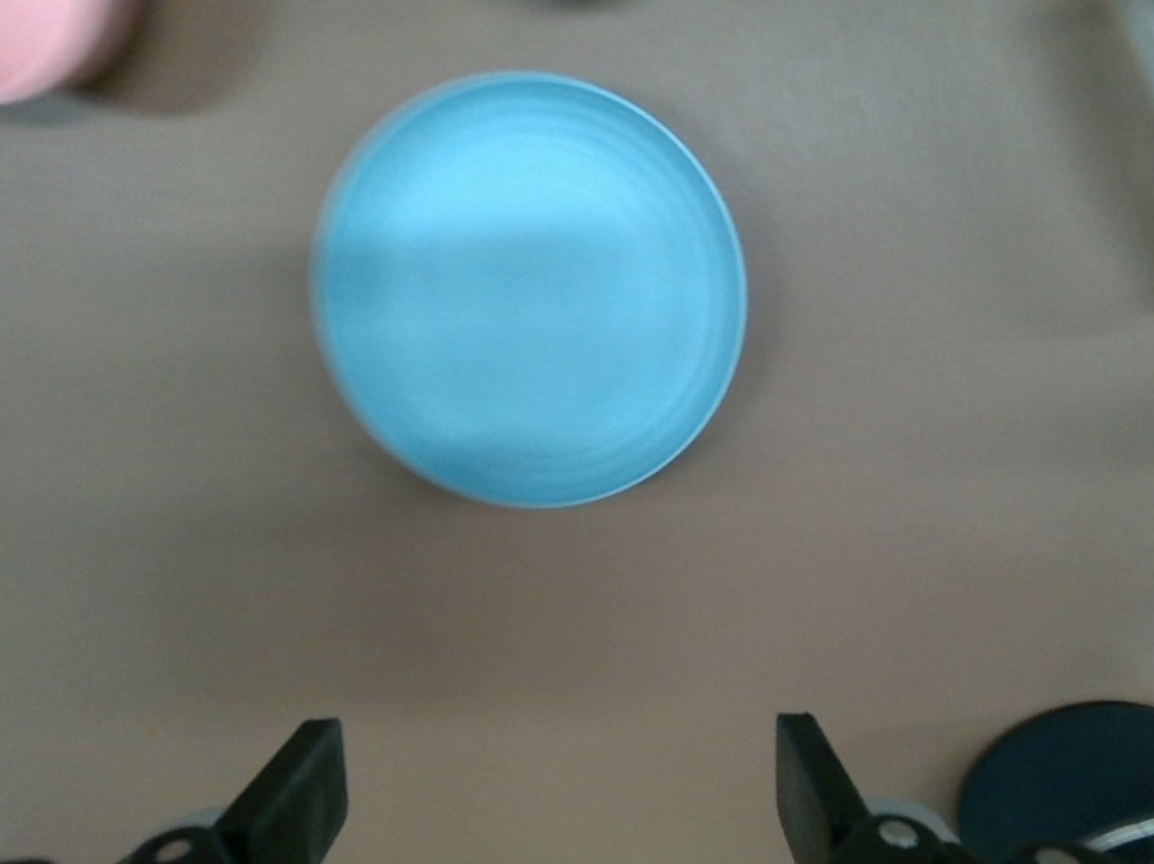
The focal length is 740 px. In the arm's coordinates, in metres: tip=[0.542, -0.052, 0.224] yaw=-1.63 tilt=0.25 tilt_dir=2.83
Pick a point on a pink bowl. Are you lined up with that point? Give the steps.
Pink bowl: at (57, 42)
Spot straight below the gripper: (613, 418)
Error right in the picture: about -0.226 m
Error up in the picture: about 0.169 m
Picture right, in the arm's axes = (cos(yaw), sin(yaw)) = (cos(-1.63), sin(-1.63)) = (-0.059, -0.998)
Picture up, in the arm's axes = (-sin(yaw), cos(yaw)) = (0.998, -0.059)
Move = error right * picture right + error up * picture up = -0.226 * (-0.059, -0.998) + 0.169 * (0.998, -0.059) = (0.182, 0.216) m
Target = tip + move = (0.542, -0.052) + (0.182, 0.216) = (0.724, 0.164) m
Length of the move = sqrt(0.182^2 + 0.216^2) = 0.282 m
Lined up (within 0.02 m)? 0.282 >= 0.02, so no
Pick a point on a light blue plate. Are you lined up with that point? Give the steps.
Light blue plate: at (533, 270)
Spot straight below the gripper: (613, 418)
Error right in the picture: about -0.039 m
Error up in the picture: about 0.074 m
Picture right, in the arm's axes = (cos(yaw), sin(yaw)) = (cos(-1.63), sin(-1.63)) = (-0.059, -0.998)
Picture up, in the arm's axes = (-sin(yaw), cos(yaw)) = (0.998, -0.059)
Move = error right * picture right + error up * picture up = -0.039 * (-0.059, -0.998) + 0.074 * (0.998, -0.059) = (0.076, 0.035) m
Target = tip + move = (0.542, -0.052) + (0.076, 0.035) = (0.618, -0.017) m
Length of the move = sqrt(0.076^2 + 0.035^2) = 0.084 m
Lined up (within 0.02 m)? 0.084 >= 0.02, so no
